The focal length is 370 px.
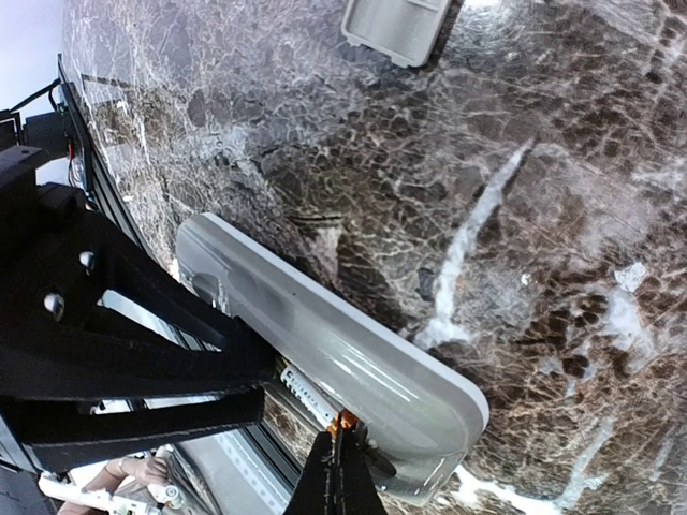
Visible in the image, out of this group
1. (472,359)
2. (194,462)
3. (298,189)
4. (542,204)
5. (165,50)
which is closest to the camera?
(542,204)

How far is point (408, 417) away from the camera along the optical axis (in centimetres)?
7.9

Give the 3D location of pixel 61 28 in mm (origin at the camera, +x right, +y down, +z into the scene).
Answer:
(-437, -369, 397)

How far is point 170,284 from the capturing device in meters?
0.11

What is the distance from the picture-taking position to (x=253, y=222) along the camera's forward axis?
0.424ft

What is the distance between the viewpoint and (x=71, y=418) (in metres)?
0.08

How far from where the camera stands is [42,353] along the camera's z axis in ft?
0.20

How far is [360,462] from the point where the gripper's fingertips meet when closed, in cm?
2.1

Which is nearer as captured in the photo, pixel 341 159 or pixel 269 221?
pixel 341 159

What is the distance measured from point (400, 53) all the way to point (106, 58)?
26.2cm

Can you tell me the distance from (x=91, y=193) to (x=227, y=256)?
355 mm

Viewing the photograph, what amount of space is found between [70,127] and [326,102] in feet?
1.37

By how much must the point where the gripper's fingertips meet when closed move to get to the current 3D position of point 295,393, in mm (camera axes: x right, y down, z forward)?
(-12, -11, 12)

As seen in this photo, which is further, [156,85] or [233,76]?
[156,85]

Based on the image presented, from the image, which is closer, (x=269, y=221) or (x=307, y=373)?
(x=307, y=373)

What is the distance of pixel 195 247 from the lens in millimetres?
126

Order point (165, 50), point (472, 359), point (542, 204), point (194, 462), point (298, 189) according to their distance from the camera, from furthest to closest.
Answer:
1. point (194, 462)
2. point (165, 50)
3. point (298, 189)
4. point (472, 359)
5. point (542, 204)

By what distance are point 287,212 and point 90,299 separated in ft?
0.22

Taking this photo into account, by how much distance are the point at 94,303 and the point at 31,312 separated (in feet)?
0.09

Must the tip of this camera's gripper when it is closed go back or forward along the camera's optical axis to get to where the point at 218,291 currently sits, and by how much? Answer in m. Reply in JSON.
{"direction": "forward", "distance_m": 0.027}

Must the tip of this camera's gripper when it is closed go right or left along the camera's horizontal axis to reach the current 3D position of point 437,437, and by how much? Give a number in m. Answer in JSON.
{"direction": "right", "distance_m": 0.024}

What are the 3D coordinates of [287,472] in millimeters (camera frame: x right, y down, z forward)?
(-28, 129, 194)

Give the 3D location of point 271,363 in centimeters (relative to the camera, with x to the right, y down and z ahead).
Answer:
(-1.9, 3.1, 10.6)

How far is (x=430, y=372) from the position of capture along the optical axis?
8.2 cm

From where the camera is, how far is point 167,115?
15.8 centimetres

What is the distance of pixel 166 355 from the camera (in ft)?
0.29

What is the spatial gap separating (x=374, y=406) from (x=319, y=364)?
0.02 metres
